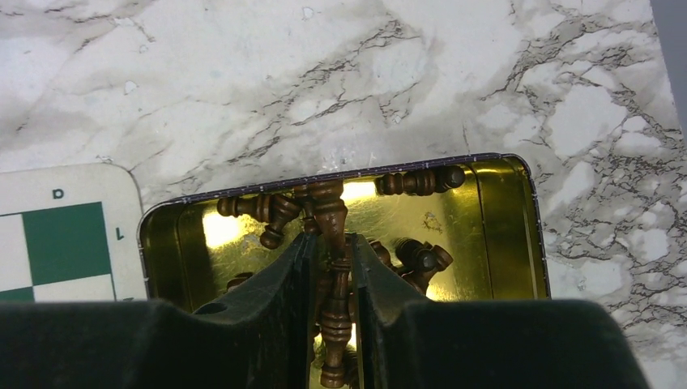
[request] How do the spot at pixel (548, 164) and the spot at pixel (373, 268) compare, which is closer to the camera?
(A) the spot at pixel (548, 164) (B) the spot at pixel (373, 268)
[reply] (B)
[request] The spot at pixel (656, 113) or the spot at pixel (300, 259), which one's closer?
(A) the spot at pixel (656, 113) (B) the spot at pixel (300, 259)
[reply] (B)
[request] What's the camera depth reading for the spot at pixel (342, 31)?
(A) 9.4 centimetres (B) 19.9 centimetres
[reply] (B)
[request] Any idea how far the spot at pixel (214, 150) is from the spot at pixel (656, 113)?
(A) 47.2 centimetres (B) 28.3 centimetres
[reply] (B)
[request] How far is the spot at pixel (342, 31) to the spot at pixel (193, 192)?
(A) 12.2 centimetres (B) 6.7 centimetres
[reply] (A)
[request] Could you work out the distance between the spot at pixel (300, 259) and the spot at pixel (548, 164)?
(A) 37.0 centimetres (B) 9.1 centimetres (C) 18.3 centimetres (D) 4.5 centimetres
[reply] (C)
